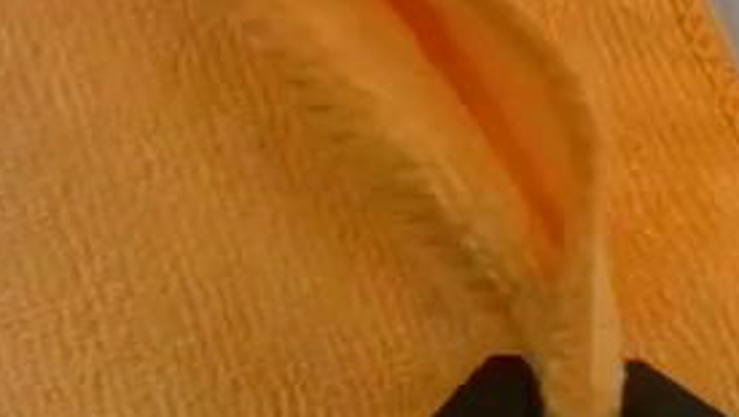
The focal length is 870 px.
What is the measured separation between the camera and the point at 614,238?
119 millimetres

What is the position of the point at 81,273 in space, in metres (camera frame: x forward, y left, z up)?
(0.121, 0.037, -0.009)

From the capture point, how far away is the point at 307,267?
11.9 cm

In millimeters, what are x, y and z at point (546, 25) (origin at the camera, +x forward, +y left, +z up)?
(123, -25, 26)

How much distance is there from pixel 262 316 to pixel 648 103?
62 mm

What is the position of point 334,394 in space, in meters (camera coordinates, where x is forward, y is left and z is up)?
(0.117, 0.004, -0.025)

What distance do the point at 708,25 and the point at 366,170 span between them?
0.185ft

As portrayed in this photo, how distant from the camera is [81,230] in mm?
121

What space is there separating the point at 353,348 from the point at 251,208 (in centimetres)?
2.3

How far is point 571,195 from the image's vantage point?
0.112 m

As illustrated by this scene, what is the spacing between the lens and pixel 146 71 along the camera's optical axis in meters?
0.124

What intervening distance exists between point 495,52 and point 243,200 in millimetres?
39

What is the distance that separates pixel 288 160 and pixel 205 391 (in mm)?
32

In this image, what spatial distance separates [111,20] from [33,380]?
1.91 inches

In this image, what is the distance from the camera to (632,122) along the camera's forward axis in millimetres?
123

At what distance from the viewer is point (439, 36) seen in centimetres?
11.9

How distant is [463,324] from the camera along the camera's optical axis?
11.5 cm

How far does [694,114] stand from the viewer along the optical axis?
125mm
